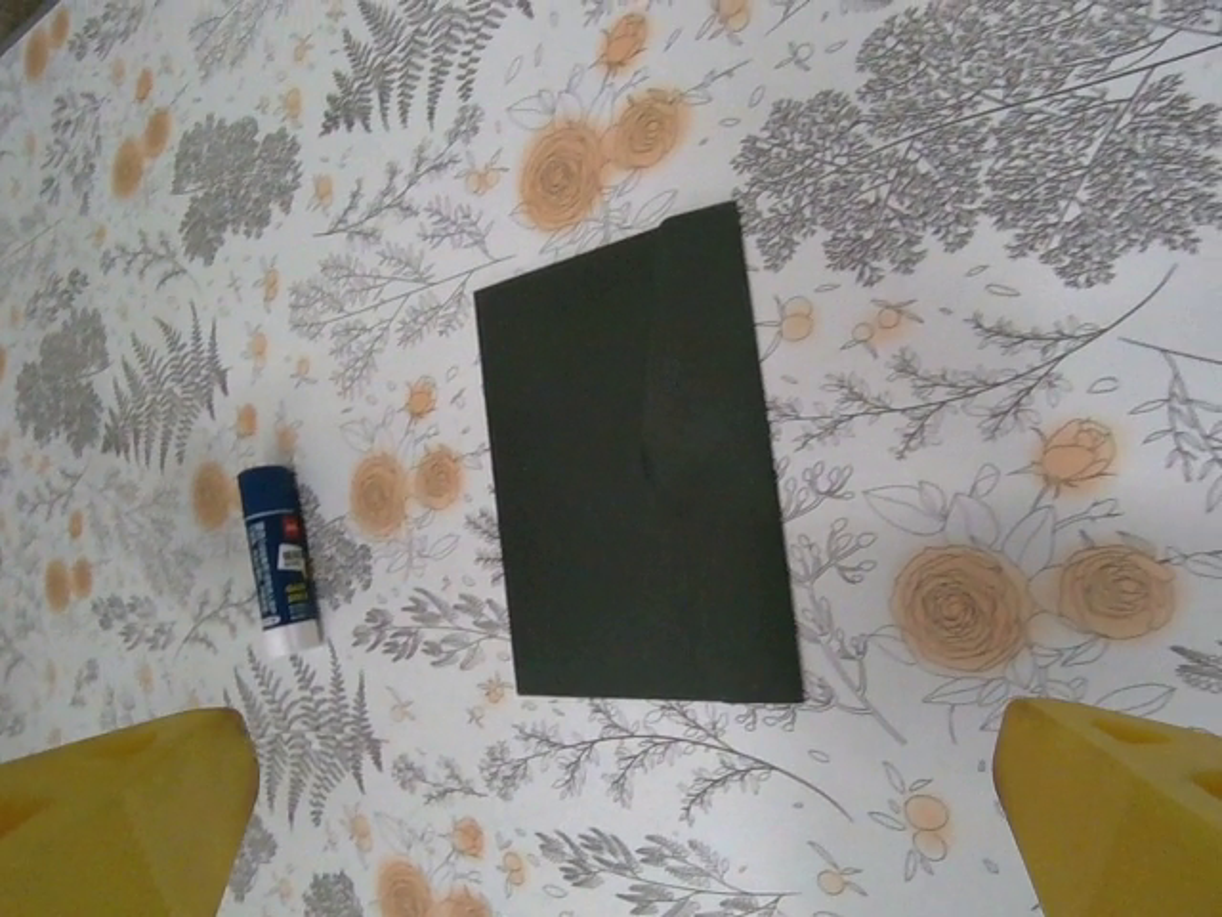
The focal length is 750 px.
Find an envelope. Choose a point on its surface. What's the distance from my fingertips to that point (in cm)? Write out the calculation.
Where the fingertips would meet: pixel (626, 742), depth ≈ 9.3 cm
Envelope: pixel (638, 511), depth ≈ 28.4 cm
Forward = object depth - fingertip depth = 28.4 - 9.3 = 19.1 cm
Right of the fingertips ≈ 0.7 cm
Down from the fingertips ≈ -1.5 cm
Total distance = √(forward² + right² + down²) = √(19.1² + 0.7² + (-1.5)²) = 19.2 cm
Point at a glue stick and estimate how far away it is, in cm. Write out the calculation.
Location: (270, 488)
Edge pixels: (264, 466), (296, 652)
Size in the image = √((296 - 264)² + (652 - 466)²) = 189 px
Physical size ≈ 9.7 cm
Depth = focal length · physical size / size in the image = 750 · 9.7 / 189 = 38.5 cm
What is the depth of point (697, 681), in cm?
27.1
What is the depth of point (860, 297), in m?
0.242
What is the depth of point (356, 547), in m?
0.372
